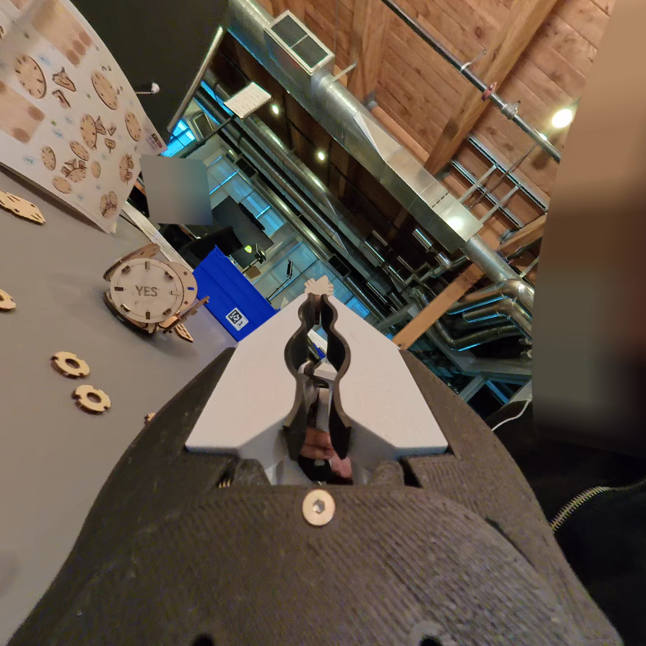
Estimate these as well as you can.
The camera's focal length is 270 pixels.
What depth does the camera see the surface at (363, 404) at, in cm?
Looks like 7.5 cm.
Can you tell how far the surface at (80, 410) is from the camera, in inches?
Looks like 5.1 in.
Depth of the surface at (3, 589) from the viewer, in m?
0.071 m.
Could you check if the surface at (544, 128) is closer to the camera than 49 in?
no
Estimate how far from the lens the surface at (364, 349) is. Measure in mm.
Approximately 95 mm.
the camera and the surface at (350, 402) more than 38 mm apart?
yes
